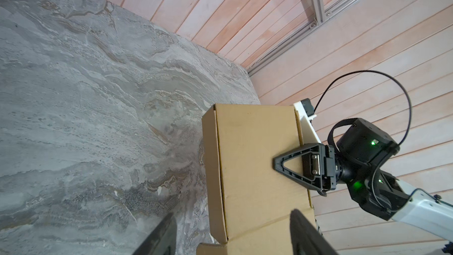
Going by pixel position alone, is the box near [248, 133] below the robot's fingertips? no
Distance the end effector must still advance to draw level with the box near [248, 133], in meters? 0.139 meters
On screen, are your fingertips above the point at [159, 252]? yes
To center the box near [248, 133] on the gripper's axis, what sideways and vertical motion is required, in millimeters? right by 24 millimeters and down by 28 millimeters
